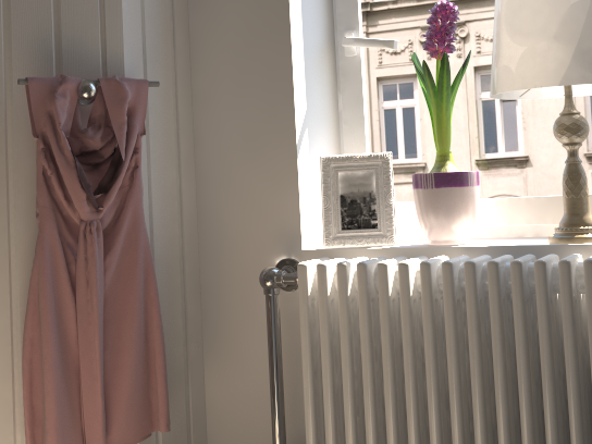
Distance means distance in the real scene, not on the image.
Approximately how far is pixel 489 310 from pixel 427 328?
142 millimetres

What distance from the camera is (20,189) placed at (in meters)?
2.11

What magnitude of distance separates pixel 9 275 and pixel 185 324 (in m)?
0.48

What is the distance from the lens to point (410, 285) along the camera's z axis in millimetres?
2046

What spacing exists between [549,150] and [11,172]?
125 centimetres

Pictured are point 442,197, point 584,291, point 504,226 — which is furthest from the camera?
point 504,226

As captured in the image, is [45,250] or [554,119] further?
[554,119]

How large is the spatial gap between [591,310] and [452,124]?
0.69 meters

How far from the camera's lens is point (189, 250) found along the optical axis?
7.92 ft

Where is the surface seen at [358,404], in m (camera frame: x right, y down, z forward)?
(0.14, 0.39, 2.15)

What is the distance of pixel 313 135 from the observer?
7.89 feet

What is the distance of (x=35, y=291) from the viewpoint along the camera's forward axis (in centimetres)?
207

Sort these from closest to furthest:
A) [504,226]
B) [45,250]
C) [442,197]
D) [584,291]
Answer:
[584,291] < [45,250] < [442,197] < [504,226]

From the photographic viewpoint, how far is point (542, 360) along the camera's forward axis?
1926mm

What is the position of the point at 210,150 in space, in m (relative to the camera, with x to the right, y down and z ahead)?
(-0.22, -0.18, 2.42)

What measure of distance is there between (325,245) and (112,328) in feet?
1.74

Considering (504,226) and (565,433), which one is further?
(504,226)

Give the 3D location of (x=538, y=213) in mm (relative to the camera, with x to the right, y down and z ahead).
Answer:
(580, -21, 2311)

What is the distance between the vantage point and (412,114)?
2.45 meters

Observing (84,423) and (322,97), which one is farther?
(322,97)

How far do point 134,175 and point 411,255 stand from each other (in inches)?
25.8

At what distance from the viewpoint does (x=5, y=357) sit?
212cm

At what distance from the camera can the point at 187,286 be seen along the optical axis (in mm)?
2404
